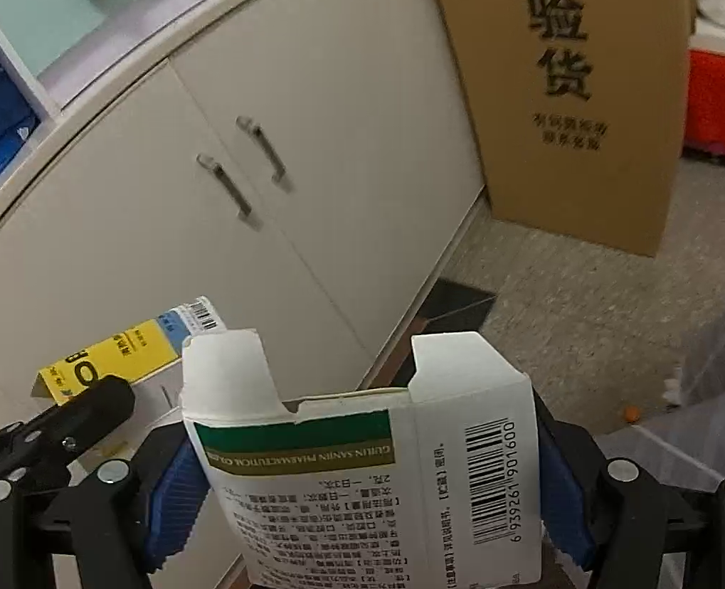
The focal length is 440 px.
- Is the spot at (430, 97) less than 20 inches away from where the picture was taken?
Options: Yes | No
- No
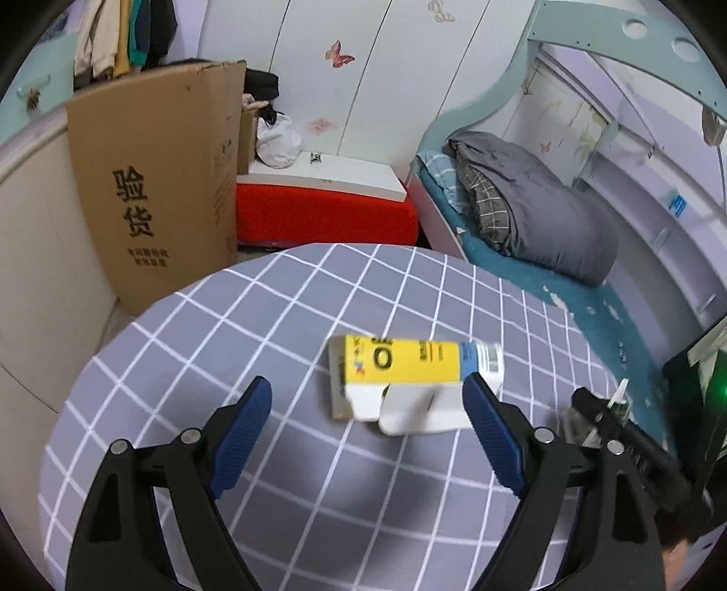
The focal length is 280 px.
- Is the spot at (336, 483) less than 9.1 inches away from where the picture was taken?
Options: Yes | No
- Yes
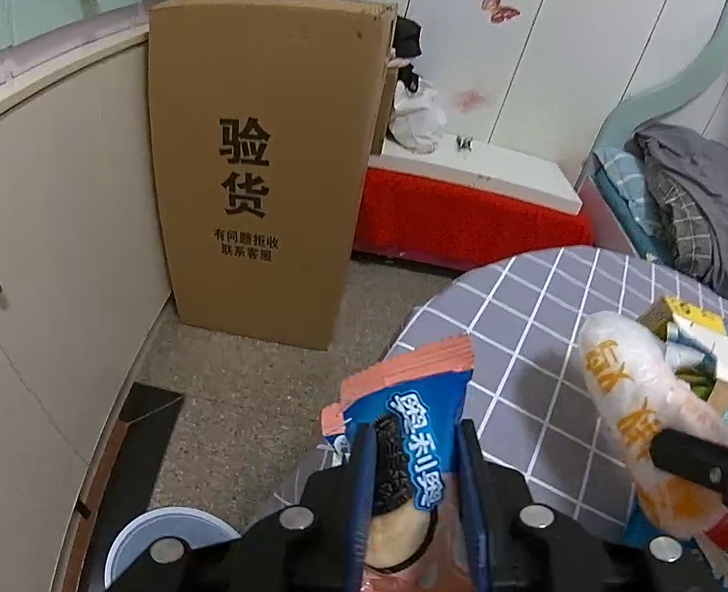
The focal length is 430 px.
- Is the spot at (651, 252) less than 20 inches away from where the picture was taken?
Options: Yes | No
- No
